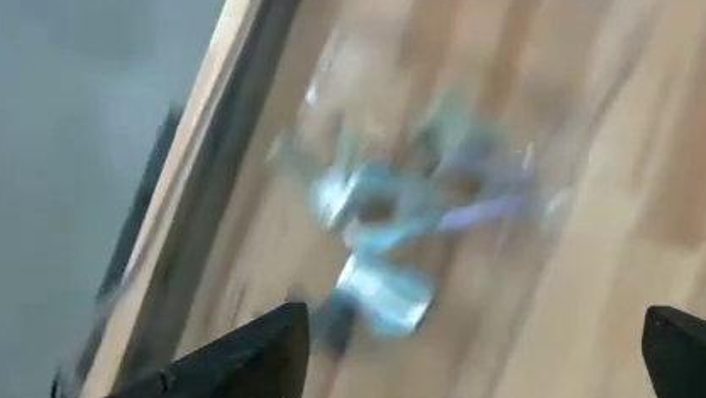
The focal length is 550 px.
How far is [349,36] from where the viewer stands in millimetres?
345

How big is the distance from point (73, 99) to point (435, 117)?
3.966 feet

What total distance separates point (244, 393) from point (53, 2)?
151.8cm

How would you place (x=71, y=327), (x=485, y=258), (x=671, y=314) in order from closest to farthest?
(x=671, y=314) < (x=485, y=258) < (x=71, y=327)

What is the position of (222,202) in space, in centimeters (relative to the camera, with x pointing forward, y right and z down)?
(33.9, -7.5, 0.3)

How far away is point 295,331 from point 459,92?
0.853 ft

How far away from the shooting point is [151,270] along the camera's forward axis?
325mm

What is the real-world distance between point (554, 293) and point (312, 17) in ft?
0.72

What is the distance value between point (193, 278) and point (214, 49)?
135 millimetres

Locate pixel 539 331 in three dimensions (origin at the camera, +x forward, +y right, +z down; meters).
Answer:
(0.301, 0.107, 0.076)

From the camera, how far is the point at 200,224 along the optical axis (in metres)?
0.33

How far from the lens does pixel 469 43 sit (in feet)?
1.09

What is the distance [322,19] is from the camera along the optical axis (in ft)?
1.15

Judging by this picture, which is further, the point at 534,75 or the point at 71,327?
the point at 71,327

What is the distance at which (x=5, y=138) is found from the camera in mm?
1337

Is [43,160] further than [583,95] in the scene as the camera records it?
Yes

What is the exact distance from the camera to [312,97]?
1.126 ft

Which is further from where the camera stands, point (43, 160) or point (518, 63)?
point (43, 160)

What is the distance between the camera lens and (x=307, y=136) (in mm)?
340

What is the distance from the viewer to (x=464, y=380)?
11.94 inches

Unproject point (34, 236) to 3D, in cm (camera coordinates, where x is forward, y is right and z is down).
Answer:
(129.3, -68.7, 8.5)

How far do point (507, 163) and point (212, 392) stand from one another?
0.906 feet

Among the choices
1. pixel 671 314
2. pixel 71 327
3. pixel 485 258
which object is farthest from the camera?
pixel 71 327
